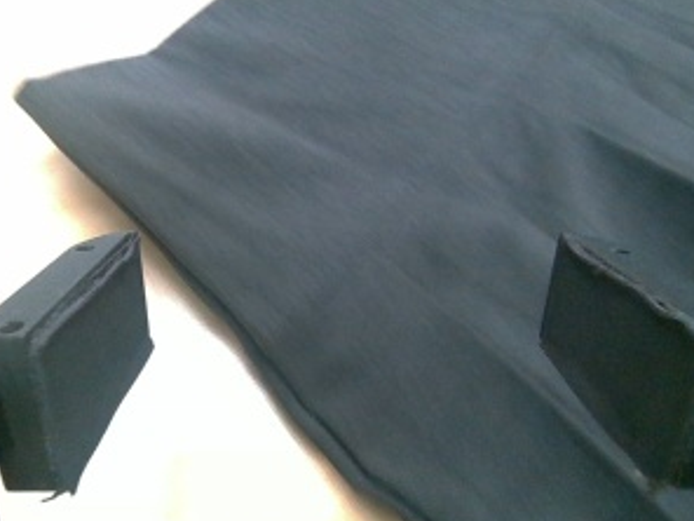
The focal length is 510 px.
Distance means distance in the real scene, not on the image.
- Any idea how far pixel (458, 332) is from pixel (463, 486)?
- Roughly 4.5 cm
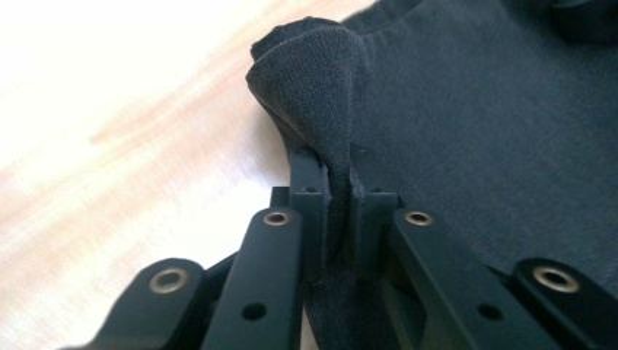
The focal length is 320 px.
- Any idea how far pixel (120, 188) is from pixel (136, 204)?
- Roughly 0.9 cm
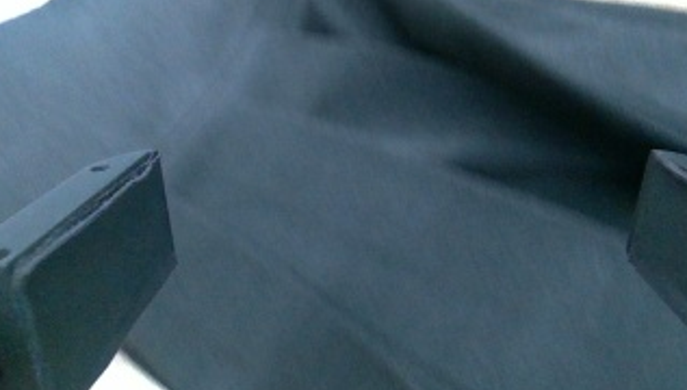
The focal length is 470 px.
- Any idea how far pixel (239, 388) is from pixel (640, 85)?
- Roughly 24.7 cm
